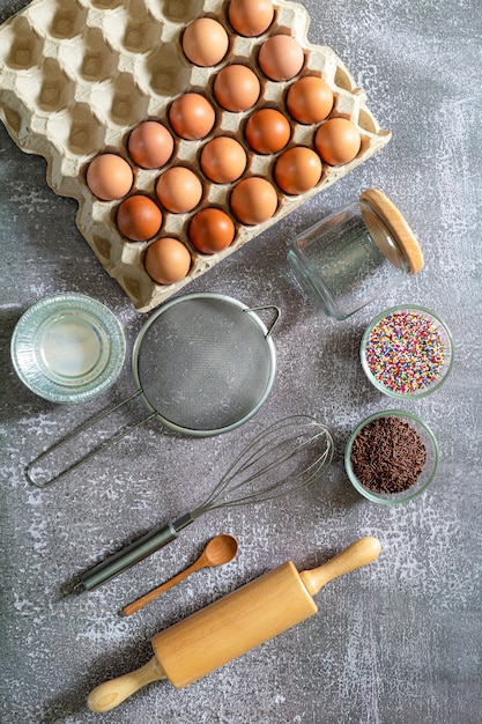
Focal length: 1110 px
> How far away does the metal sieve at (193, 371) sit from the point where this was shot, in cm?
about 106.2 centimetres
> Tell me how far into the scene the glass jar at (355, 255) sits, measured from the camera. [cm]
about 105.8 centimetres
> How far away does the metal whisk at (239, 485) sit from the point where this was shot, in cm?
about 107.5 centimetres
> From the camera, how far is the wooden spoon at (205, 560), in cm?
about 107.0 centimetres
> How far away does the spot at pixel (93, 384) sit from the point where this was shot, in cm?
about 103.1 centimetres
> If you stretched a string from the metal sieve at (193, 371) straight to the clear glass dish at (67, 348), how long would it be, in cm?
about 12.1 centimetres
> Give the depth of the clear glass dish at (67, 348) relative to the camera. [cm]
about 104.2 centimetres
